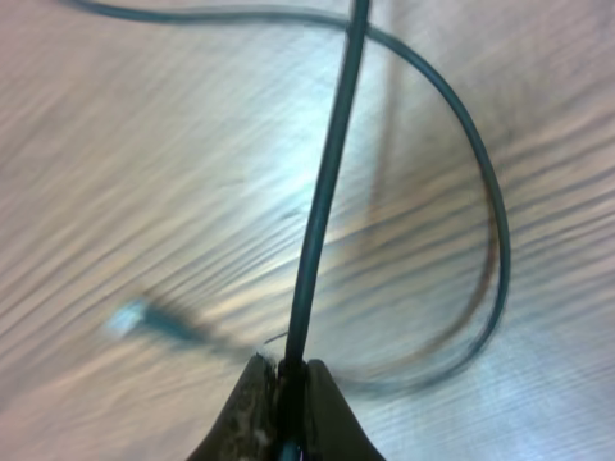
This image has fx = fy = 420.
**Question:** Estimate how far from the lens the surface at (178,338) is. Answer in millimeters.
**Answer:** roughly 215 mm

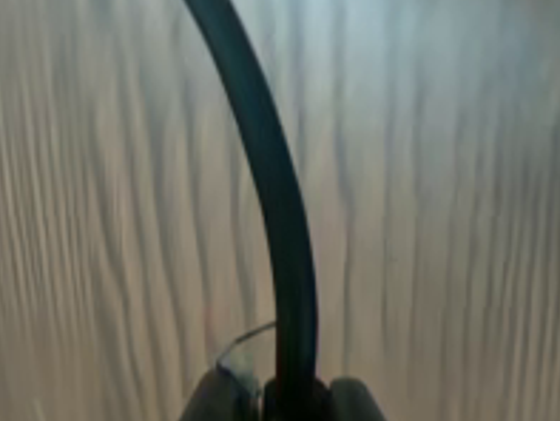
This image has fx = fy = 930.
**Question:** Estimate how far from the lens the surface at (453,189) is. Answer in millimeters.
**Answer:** roughly 241 mm

